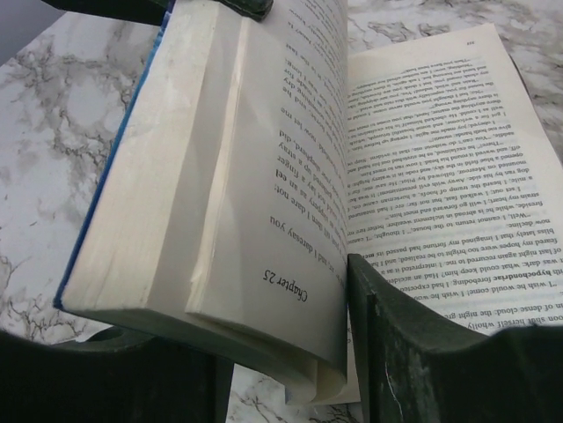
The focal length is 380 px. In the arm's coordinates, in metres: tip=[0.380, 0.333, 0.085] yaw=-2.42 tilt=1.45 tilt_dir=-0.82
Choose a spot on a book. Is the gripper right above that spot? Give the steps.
Book: at (303, 153)
Going straight down, the gripper lands at: (293, 261)
Error right in the picture ≈ 0.018 m
Error up in the picture ≈ 0.014 m
Picture right, in the arm's axes = (cos(yaw), sin(yaw)) = (cos(-2.42), sin(-2.42)) = (-0.751, -0.661)
Picture up, in the arm's axes = (-sin(yaw), cos(yaw)) = (0.661, -0.751)
Move = error right × picture right + error up × picture up = 0.018 × (-0.751, -0.661) + 0.014 × (0.661, -0.751) = (-0.004, -0.022) m
Goal = tip + move = (0.380, 0.333) + (-0.004, -0.022) = (0.376, 0.311) m
Length of the move = √((-0.004)² + (-0.022)²) = 0.022 m
Lined up (within 0.02 m)? 0.022 ≥ 0.02, so no
